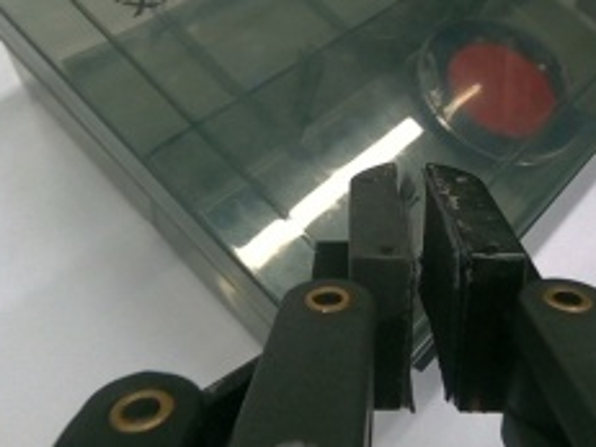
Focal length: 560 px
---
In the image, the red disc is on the right.
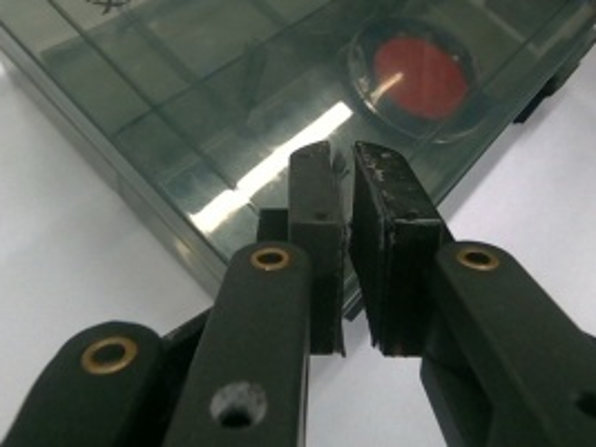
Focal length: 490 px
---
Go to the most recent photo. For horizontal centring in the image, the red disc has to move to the left.
